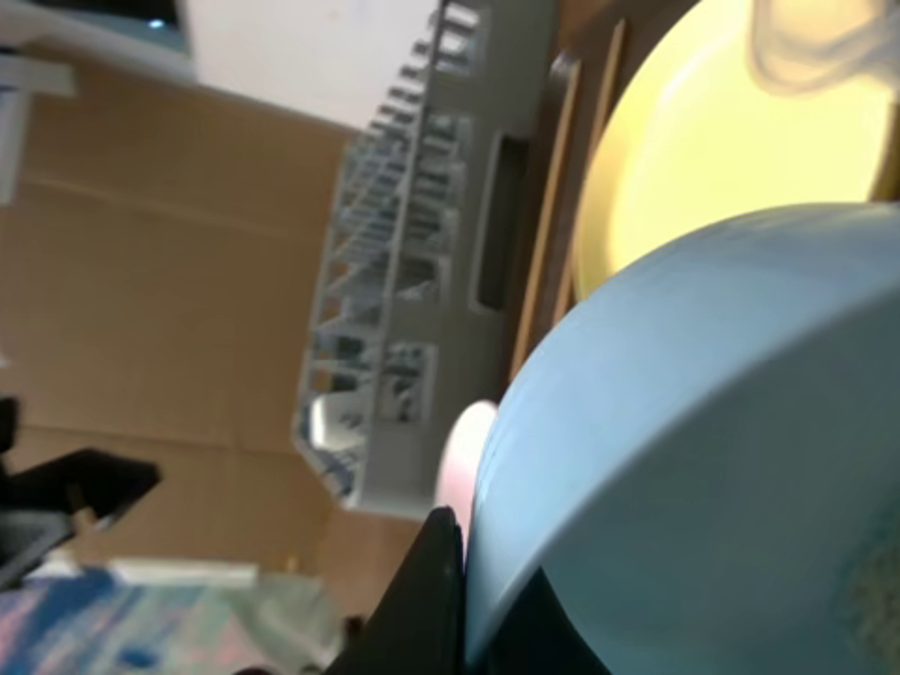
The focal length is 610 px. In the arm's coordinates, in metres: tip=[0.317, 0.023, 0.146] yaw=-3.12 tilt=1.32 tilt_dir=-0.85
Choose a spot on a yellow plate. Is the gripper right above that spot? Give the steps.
Yellow plate: at (720, 149)
Going straight down, the gripper lands at: (807, 566)
Gap right in the image ~ -0.074 m
Gap up in the image ~ 0.190 m
Image right, in the arm's axes = (cos(yaw), sin(yaw)) = (cos(-3.12), sin(-3.12)) = (-1.000, -0.022)
Image up, in the arm's axes = (-sin(yaw), cos(yaw)) = (0.022, -1.000)
Move = gap right * image right + gap up * image up = -0.074 * (-1.000, -0.022) + 0.190 * (0.022, -1.000) = (0.078, -0.188) m
New position = tip + move = (0.317, 0.023) + (0.078, -0.188) = (0.395, -0.165) m
Length of the move = sqrt(0.078**2 + (-0.188)**2) = 0.204 m
Lined up (within 0.02 m)? 0.204 >= 0.02, so no
